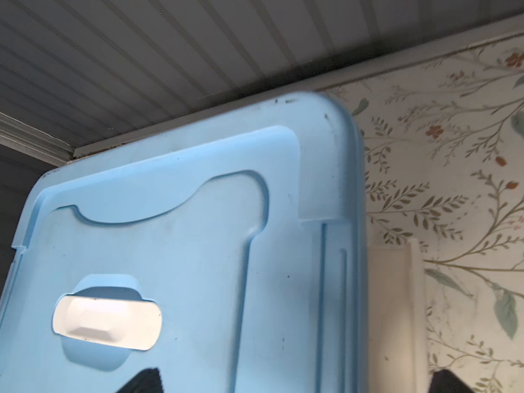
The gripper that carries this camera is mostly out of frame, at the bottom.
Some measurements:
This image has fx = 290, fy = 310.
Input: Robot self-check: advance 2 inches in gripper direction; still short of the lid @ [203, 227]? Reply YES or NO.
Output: YES.
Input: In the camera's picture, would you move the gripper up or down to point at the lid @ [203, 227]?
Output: Up.
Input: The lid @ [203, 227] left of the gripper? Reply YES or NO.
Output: YES.
